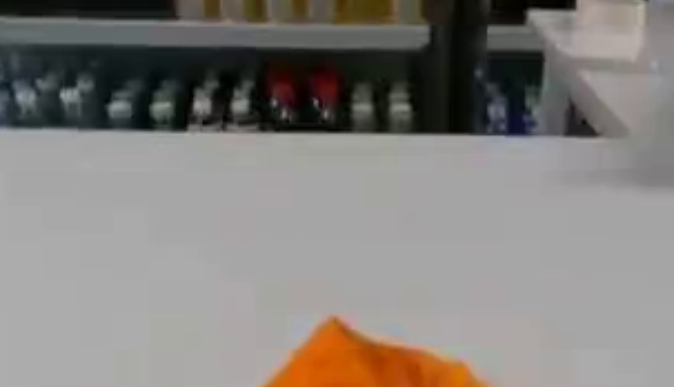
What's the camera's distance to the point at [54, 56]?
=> 157.7 cm
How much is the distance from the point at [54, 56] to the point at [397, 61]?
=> 67.6 cm
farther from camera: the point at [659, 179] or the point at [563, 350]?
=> The point at [659, 179]
